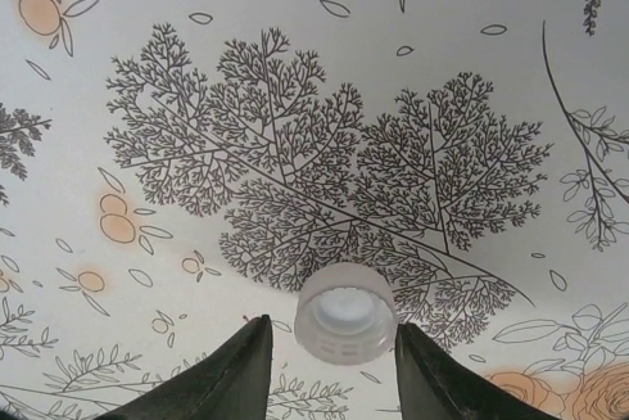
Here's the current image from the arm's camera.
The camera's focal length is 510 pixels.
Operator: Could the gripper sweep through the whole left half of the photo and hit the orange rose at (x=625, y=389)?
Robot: no
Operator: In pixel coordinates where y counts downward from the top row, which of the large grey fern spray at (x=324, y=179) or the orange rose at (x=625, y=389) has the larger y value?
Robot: the orange rose
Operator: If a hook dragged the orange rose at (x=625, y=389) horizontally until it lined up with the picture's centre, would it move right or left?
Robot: left
